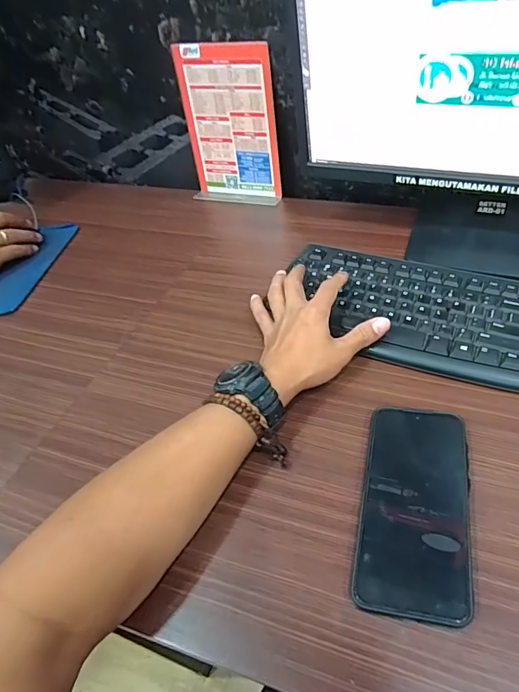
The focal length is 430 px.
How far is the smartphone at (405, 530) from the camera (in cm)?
32.7
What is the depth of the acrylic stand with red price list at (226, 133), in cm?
65.7
